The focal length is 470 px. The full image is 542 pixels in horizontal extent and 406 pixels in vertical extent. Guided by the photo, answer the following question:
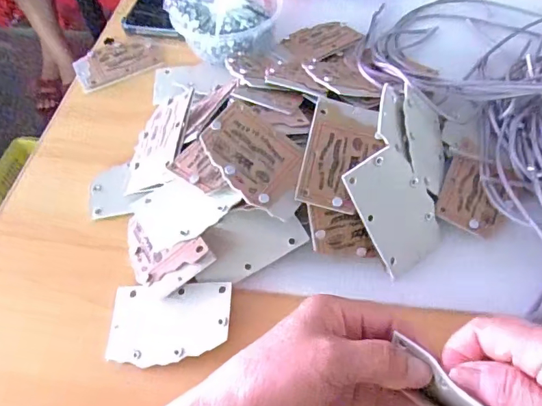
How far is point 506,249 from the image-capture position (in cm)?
33.6

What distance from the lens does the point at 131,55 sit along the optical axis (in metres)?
0.497

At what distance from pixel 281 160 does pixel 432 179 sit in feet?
0.381

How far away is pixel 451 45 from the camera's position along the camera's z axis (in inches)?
18.33

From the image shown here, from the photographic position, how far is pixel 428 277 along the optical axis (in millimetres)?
337

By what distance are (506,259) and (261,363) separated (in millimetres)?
198

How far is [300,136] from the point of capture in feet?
1.126

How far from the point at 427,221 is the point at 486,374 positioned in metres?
0.130

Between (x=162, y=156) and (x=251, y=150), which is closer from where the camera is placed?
(x=251, y=150)

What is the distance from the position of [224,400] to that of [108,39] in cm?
42.5

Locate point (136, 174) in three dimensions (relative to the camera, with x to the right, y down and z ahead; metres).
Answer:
(-0.109, -0.023, 0.380)

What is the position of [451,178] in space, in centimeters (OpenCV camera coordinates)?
(13.9, -1.9, 36.3)

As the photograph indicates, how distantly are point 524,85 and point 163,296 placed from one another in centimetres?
34.0

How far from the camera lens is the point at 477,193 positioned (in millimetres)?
356

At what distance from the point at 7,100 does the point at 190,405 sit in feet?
6.311

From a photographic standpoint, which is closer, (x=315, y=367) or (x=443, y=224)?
(x=315, y=367)

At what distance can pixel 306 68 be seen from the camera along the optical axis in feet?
1.344

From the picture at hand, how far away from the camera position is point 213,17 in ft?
1.469

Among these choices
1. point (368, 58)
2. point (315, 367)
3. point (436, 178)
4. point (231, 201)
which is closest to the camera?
point (315, 367)

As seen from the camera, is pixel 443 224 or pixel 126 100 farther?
pixel 126 100

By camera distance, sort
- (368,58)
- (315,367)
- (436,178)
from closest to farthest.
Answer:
1. (315,367)
2. (436,178)
3. (368,58)

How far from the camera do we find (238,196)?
1.051 ft

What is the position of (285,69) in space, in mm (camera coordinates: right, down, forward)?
(12, -116, 407)
